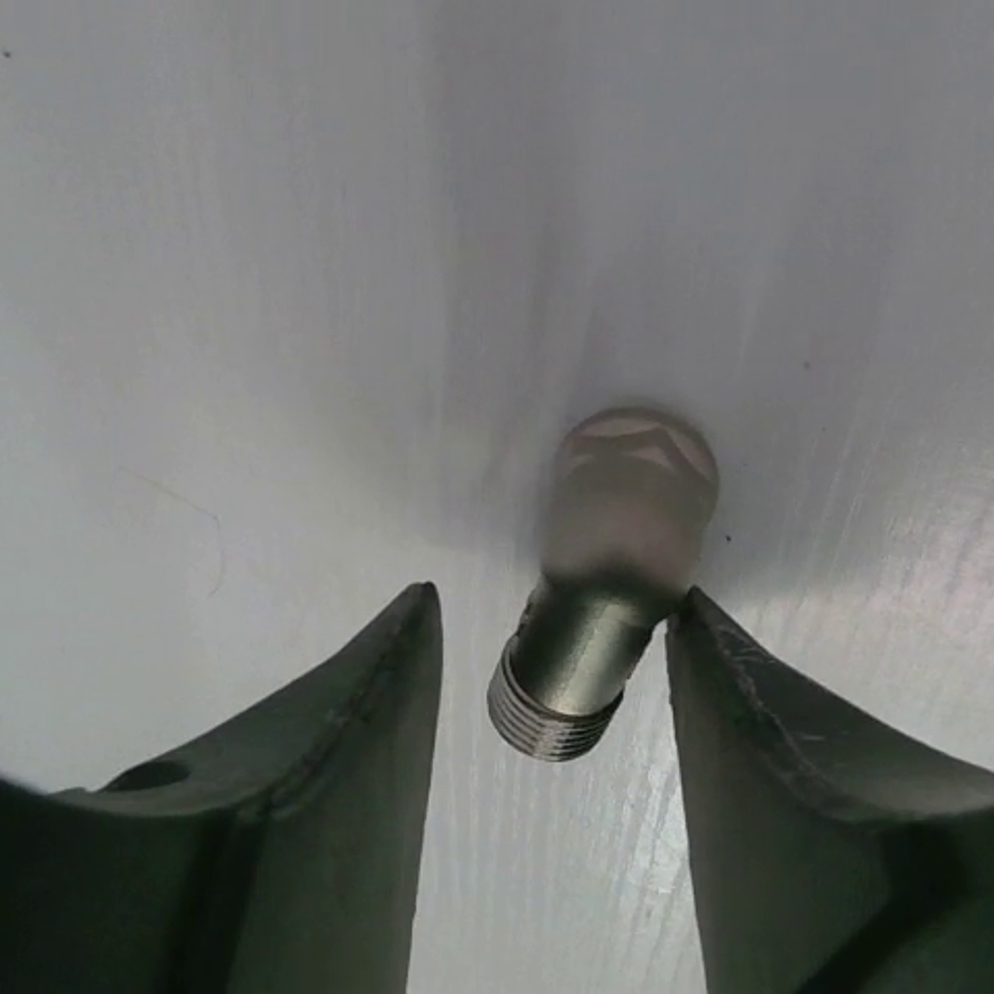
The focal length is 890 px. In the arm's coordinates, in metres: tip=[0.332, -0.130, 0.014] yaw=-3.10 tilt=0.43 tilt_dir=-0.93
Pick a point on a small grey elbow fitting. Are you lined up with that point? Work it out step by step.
Small grey elbow fitting: at (636, 475)
Going straight down, the gripper lands at: (556, 605)
Error right in the picture ≈ 0.013 m
Error up in the picture ≈ 0.030 m
Picture right, in the arm's axes = (cos(yaw), sin(yaw)) = (cos(-3.10), sin(-3.10)) = (-0.999, -0.042)
Picture up, in the arm's axes = (-sin(yaw), cos(yaw)) = (0.042, -0.999)
Move = error right × picture right + error up × picture up = 0.013 × (-0.999, -0.042) + 0.030 × (0.042, -0.999) = (-0.012, -0.031) m
New position = tip + move = (0.332, -0.130) + (-0.012, -0.031) = (0.320, -0.161) m
Length of the move = √((-0.012)² + (-0.031)²) = 0.033 m
Lined up (within 0.02 m)? 0.033 ≥ 0.02, so no
